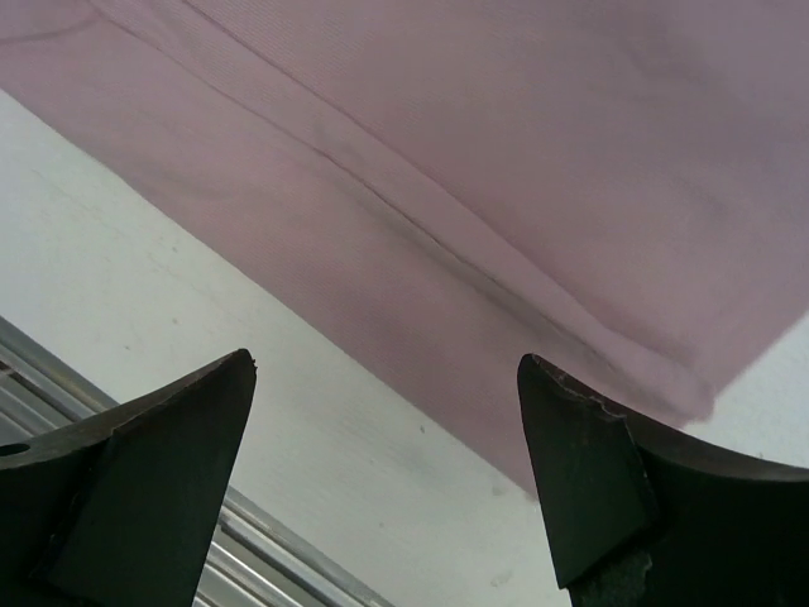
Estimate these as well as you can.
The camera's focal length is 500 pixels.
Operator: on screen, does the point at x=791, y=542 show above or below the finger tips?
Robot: below
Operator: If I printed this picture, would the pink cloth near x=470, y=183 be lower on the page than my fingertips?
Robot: no
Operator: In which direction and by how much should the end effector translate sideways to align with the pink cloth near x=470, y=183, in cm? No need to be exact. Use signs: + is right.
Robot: +3
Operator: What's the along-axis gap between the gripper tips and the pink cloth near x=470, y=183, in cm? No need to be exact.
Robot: 9
